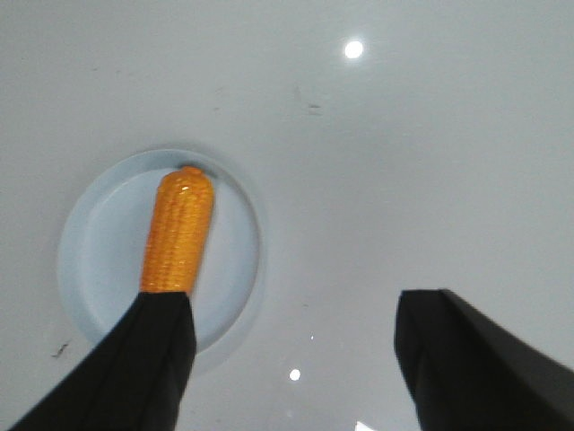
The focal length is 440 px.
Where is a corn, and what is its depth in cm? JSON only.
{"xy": [178, 230], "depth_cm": 35.0}
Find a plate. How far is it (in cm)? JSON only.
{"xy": [91, 260], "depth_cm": 40.0}
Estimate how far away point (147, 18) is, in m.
0.432
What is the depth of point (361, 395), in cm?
35.4
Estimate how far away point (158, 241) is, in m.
0.351
